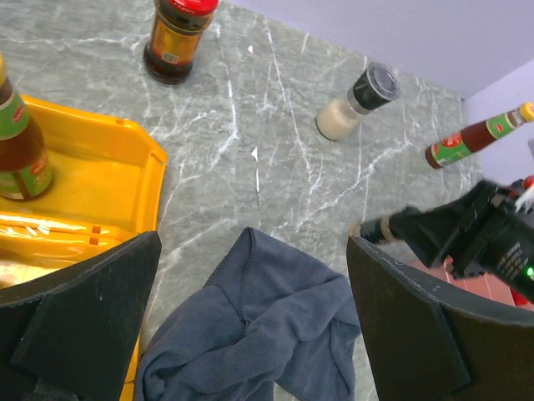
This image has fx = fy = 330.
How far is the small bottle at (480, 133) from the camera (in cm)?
60.7
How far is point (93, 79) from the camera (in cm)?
40.6
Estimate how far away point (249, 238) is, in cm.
42.4
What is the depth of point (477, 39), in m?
0.670
